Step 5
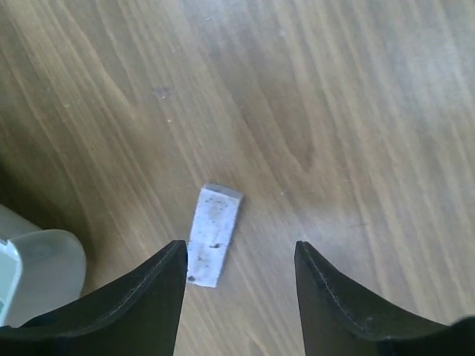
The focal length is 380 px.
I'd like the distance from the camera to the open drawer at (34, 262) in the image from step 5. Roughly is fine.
About 124 mm
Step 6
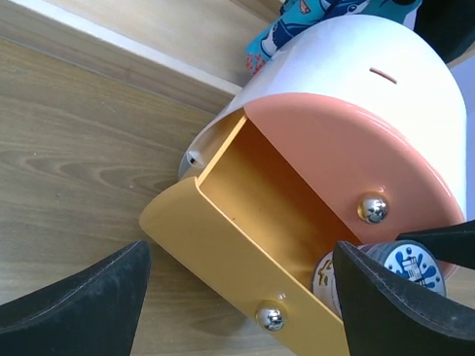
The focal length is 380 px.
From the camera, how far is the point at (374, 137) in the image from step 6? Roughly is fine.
About 237 mm
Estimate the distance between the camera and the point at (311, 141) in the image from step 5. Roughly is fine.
About 181 mm
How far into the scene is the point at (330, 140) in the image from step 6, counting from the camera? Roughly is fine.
About 249 mm
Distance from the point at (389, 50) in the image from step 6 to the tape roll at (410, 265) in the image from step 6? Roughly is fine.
About 171 mm
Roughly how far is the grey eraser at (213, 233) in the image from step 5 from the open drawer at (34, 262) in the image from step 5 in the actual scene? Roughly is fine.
About 87 mm
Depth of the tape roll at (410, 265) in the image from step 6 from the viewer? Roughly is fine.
About 241 mm
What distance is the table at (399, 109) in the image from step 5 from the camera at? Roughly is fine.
About 169 mm
